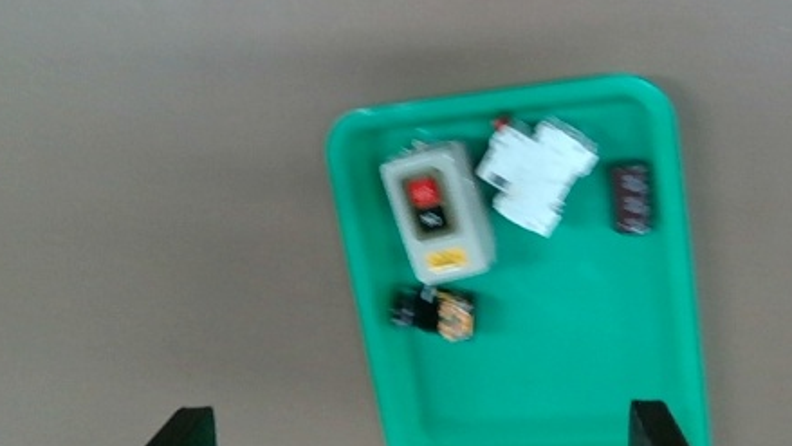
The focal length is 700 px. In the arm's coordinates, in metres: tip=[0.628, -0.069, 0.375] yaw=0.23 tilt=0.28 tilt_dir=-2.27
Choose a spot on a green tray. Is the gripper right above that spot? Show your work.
Green tray: pixel (587, 311)
Where the gripper would land: (568, 110)
Gap right in the picture ≈ 0.016 m
Gap up in the picture ≈ -0.162 m
Picture right, in the arm's axes = (cos(yaw), sin(yaw)) = (cos(0.23), sin(0.23)) = (0.974, 0.228)
Picture up, in the arm's axes = (-sin(yaw), cos(yaw)) = (-0.228, 0.974)
Move = gap right * picture right + gap up * picture up = 0.016 * (0.974, 0.228) + (-0.162) * (-0.228, 0.974) = (0.053, -0.154) m
New position = tip + move = (0.628, -0.069) + (0.053, -0.154) = (0.681, -0.223) m
Distance to move = sqrt(0.053^2 + (-0.154)^2) = 0.163 m
Lined up (within 0.02 m)? 0.163 >= 0.02, so no
